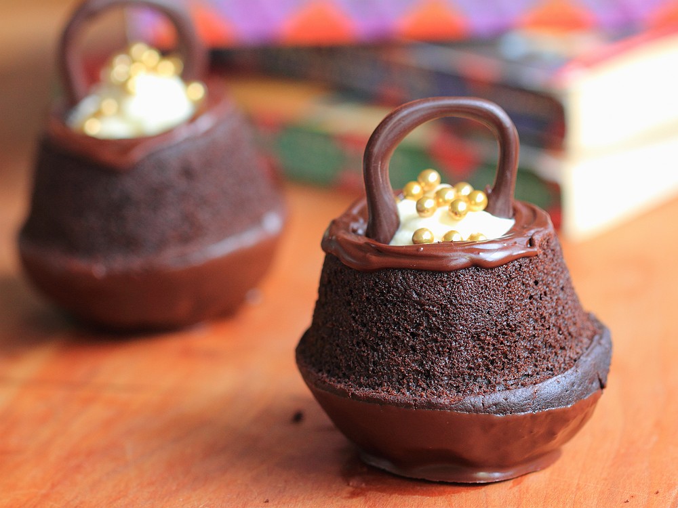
- Teleop here, how wide is the chocolate cauldron cake seen at (451, 328) so I can set the jaws? I need it in meters.
= 0.060
- What's the depth of the chocolate cauldron cake seen at (451, 328) in this frame? I need it in meters.
= 0.298
